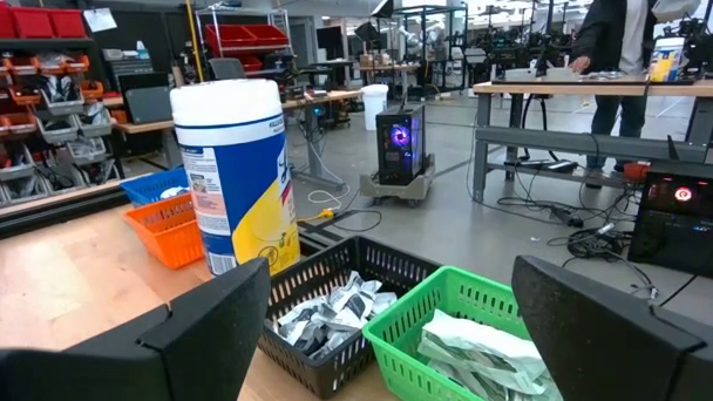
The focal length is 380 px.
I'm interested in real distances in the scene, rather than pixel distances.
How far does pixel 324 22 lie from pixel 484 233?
348.6 cm

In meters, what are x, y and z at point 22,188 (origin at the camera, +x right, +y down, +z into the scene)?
(-1.447, -0.053, 1.616)

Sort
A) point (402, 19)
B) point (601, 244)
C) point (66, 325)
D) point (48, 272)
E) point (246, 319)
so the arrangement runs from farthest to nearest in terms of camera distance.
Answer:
point (402, 19) > point (601, 244) > point (48, 272) > point (66, 325) > point (246, 319)

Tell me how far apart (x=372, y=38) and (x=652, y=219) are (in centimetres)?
365.1

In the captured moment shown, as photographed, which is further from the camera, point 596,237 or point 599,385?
point 596,237

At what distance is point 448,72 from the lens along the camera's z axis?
15.603ft

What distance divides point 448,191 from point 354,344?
2786 mm

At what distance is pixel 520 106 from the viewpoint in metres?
2.65

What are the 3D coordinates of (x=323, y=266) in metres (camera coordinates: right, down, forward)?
(-0.033, 0.066, 0.375)

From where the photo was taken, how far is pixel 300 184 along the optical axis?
3191mm

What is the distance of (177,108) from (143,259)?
24.0 cm

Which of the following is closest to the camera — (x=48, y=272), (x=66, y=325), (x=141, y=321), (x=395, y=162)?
(x=141, y=321)

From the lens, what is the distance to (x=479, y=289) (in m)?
0.31

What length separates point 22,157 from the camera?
1.62 metres

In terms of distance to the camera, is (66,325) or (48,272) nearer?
(66,325)

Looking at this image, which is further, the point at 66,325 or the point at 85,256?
the point at 85,256

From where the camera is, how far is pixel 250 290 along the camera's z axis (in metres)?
0.09

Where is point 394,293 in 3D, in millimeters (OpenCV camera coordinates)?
(36, 89, 363)

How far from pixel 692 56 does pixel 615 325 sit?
8.453 ft

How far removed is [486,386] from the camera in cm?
24.7

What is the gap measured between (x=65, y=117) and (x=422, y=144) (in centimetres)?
200.9

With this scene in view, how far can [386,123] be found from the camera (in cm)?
242.8

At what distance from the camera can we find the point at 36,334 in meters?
0.36
